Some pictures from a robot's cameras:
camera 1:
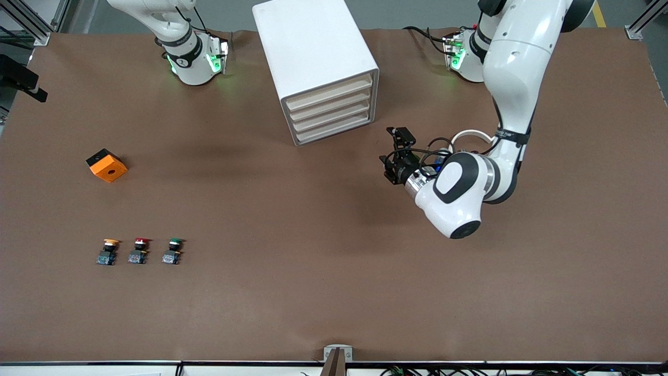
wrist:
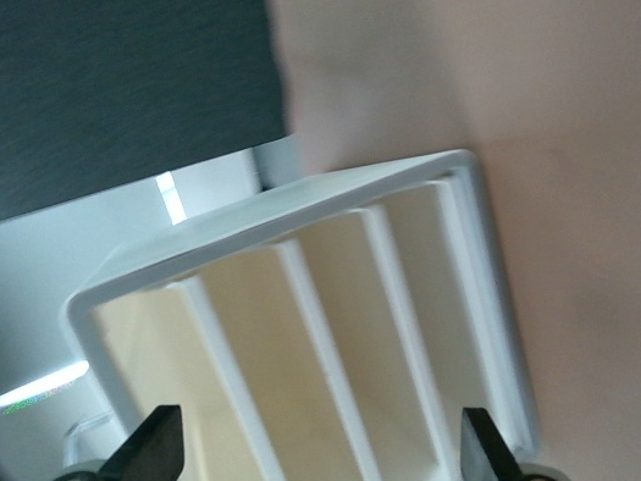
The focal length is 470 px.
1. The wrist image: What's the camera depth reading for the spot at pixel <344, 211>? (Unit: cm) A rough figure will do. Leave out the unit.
33
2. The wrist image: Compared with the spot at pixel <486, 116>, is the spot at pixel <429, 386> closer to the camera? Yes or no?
No
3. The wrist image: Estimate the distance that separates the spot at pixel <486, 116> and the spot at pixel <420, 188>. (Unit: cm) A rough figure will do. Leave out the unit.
7
